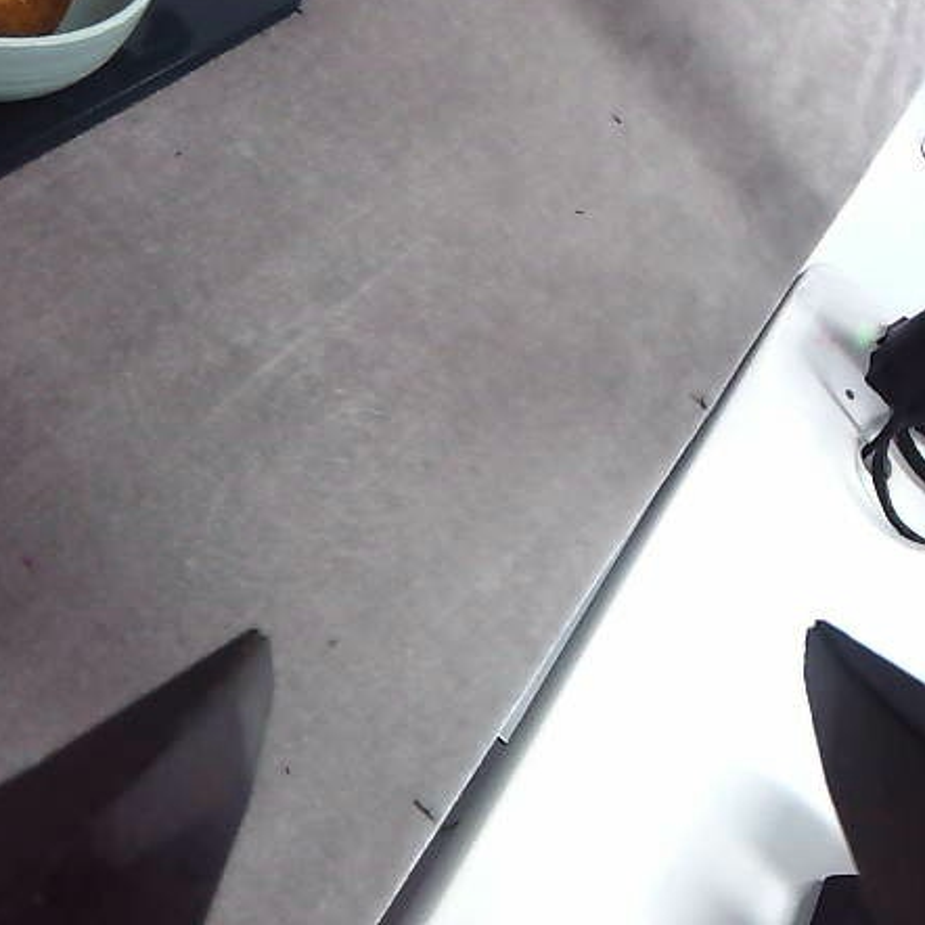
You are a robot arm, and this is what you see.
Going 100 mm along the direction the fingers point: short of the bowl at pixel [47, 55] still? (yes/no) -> Yes.
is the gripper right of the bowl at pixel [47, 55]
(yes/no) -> Yes.
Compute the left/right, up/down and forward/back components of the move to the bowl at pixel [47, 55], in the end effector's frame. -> Left by 154 mm / up by 74 mm / forward by 212 mm.
